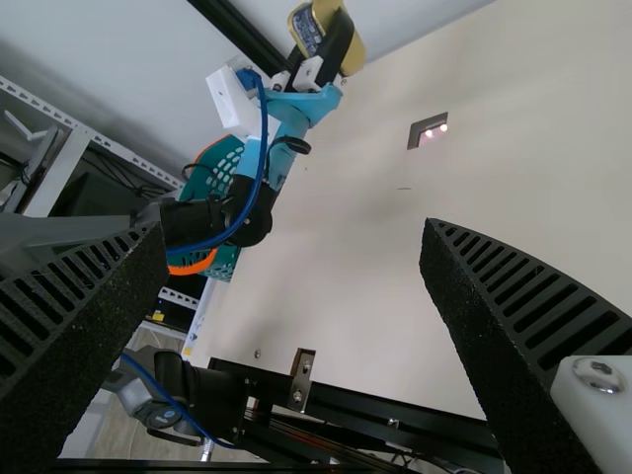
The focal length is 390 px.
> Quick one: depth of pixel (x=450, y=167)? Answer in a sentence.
Pixel (x=450, y=167) is at a depth of 51.9 cm.
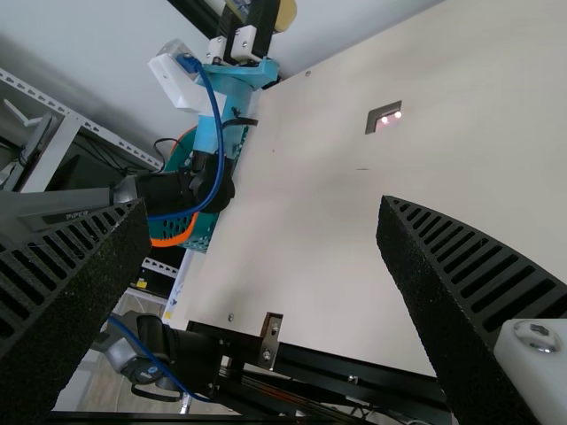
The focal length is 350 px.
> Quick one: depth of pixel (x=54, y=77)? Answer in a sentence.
Pixel (x=54, y=77) is at a depth of 118.9 cm.
